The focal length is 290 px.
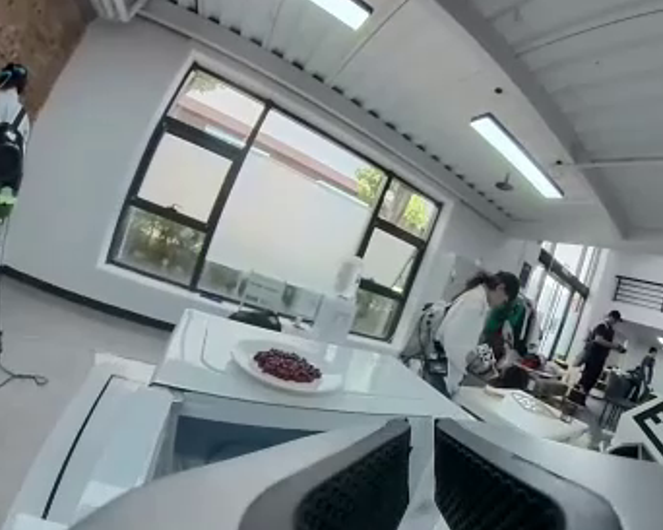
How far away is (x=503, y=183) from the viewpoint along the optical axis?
250.2cm

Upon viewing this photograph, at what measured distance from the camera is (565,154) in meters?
1.782

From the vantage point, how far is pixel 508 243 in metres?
4.314

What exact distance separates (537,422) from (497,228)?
3639 mm

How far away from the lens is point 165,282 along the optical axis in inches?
124.69

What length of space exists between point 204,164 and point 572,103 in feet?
11.311

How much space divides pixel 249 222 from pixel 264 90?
1.426 meters

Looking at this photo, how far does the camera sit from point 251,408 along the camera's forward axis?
30.8 cm

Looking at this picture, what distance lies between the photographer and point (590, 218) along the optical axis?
279.4cm

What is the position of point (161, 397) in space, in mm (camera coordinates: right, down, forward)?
(-168, 120, 266)

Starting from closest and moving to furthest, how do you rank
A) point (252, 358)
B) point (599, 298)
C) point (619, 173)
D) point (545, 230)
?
point (252, 358) < point (619, 173) < point (545, 230) < point (599, 298)

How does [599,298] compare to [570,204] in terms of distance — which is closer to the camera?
[570,204]

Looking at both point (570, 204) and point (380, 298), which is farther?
point (380, 298)

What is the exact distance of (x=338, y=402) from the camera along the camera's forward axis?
0.358 metres

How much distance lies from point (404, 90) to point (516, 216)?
2831mm

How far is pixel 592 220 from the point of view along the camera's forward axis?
2.764 metres

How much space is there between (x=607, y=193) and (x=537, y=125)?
132.3 cm

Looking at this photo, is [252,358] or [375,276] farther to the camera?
[375,276]

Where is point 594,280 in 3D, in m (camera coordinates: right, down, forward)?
(5.361, 0.274, 4.485)

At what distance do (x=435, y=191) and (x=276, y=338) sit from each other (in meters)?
3.832

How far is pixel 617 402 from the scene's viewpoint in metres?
2.633

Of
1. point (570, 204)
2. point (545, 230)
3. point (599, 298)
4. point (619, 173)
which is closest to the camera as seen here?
point (619, 173)

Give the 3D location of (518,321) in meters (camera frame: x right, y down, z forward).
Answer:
(3.026, 0.936, 4.099)
